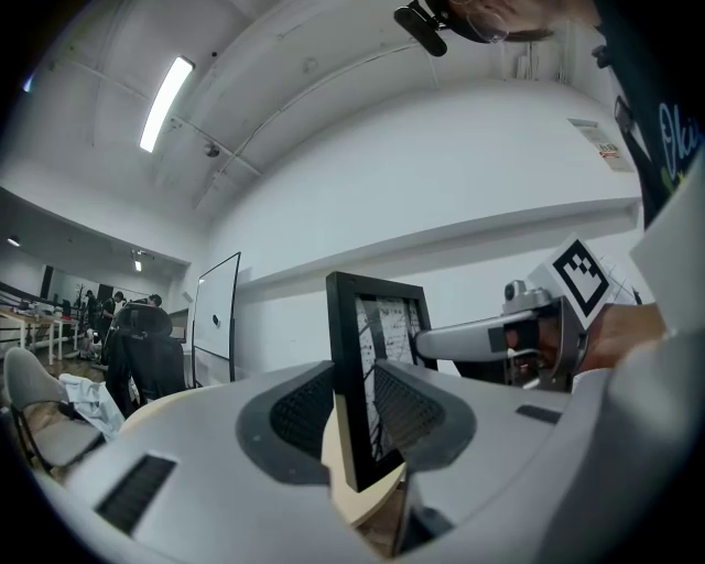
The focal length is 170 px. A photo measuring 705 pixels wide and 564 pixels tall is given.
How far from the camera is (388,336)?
0.130 metres

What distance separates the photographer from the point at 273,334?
130.5cm

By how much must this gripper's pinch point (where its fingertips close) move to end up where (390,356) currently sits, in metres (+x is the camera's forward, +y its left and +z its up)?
(0.015, -0.023, -0.006)

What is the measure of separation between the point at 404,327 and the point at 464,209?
0.805 metres

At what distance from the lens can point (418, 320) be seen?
0.492 ft

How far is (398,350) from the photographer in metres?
0.129

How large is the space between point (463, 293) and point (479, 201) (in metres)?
0.453

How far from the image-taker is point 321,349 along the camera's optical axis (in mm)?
1045

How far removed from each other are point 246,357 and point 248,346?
13.1 centimetres

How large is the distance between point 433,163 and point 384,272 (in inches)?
28.09

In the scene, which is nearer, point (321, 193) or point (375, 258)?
point (375, 258)

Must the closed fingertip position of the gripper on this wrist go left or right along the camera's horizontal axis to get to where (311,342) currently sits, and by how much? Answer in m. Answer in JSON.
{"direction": "left", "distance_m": 0.293}

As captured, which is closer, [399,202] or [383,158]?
[399,202]

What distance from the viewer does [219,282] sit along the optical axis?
1.435 meters

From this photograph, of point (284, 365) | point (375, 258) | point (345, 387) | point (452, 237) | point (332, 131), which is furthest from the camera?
point (332, 131)

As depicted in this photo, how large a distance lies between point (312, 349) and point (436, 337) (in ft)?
3.602

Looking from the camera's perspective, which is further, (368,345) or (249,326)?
(249,326)

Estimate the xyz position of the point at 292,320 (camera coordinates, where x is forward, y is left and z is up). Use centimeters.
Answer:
(122.7, 46.3, -29.2)

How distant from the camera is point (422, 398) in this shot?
6.8 centimetres

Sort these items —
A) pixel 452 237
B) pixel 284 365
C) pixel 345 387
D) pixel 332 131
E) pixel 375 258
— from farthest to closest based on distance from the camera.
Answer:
pixel 332 131 → pixel 284 365 → pixel 375 258 → pixel 452 237 → pixel 345 387

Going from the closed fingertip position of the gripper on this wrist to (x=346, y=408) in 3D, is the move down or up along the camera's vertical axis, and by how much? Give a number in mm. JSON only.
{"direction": "down", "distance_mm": 34}

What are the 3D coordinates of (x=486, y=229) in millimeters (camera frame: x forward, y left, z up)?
(685, -676, 267)

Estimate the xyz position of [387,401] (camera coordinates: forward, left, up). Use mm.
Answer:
(95, -23, -79)

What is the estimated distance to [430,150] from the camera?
0.818 metres

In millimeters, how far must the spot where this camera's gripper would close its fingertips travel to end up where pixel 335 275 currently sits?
62

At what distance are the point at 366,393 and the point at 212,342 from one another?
188.7cm

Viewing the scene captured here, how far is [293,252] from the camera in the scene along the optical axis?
1.154 m
